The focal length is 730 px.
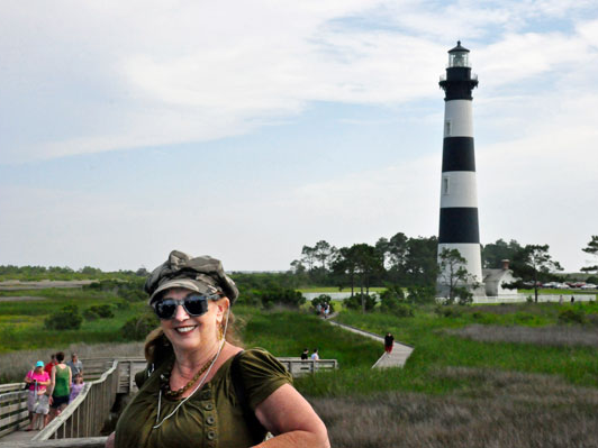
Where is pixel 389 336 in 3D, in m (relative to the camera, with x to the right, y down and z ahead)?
(3.72, 4.62, 29.94)

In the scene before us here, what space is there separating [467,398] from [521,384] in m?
2.58

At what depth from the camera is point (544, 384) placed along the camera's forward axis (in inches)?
752

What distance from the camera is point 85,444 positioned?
153 inches

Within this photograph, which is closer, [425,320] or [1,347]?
[1,347]

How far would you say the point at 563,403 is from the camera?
1614 centimetres

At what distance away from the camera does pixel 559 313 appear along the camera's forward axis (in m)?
48.0

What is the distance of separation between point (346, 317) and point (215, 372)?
50225 millimetres

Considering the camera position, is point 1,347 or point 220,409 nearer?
point 220,409

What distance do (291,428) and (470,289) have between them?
218ft

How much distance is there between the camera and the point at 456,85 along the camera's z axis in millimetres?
57297

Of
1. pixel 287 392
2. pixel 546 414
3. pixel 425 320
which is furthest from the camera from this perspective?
pixel 425 320

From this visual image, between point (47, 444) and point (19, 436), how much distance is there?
38.7ft

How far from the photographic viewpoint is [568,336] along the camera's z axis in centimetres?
3339

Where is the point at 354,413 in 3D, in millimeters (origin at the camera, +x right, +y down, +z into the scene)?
(1197, 4084, 15669)

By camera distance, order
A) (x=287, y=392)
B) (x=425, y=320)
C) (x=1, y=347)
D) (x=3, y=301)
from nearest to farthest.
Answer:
(x=287, y=392) < (x=1, y=347) < (x=425, y=320) < (x=3, y=301)

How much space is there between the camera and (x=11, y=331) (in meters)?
40.6

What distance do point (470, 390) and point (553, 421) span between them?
4.95 metres

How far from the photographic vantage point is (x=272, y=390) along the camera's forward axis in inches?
99.7

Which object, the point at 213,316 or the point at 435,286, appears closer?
the point at 213,316

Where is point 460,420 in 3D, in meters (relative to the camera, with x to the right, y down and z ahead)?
(3.28, 4.00, 14.80)

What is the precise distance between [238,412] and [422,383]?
18244 millimetres

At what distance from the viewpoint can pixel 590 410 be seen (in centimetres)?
1509
